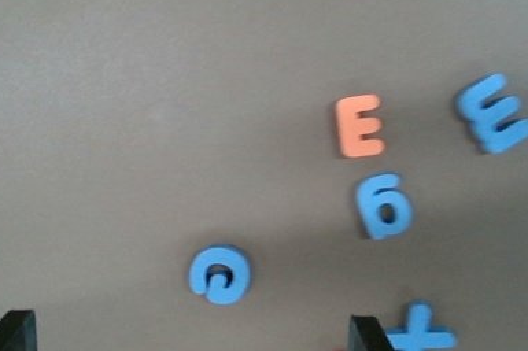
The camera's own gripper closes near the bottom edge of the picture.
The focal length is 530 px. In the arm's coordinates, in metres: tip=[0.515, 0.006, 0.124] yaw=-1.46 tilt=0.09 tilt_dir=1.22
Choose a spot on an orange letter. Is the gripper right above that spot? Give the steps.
Orange letter: at (354, 126)
Going straight down, the gripper lands at: (226, 241)
Gap right in the picture ≈ 0.069 m
Gap up in the picture ≈ 0.063 m
Picture right, in the arm's axes = (cos(yaw), sin(yaw)) = (cos(-1.46), sin(-1.46)) = (0.111, -0.994)
Picture up, in the arm's axes = (-sin(yaw), cos(yaw)) = (0.994, 0.111)
Move = gap right × picture right + gap up × picture up = 0.069 × (0.111, -0.994) + 0.063 × (0.994, 0.111) = (0.070, -0.062) m
Target = tip + move = (0.515, 0.006) + (0.070, -0.062) = (0.585, -0.056) m
Distance to move = √(0.070² + (-0.062)²) = 0.094 m
Lined up (within 0.02 m)? 0.094 ≥ 0.02, so no
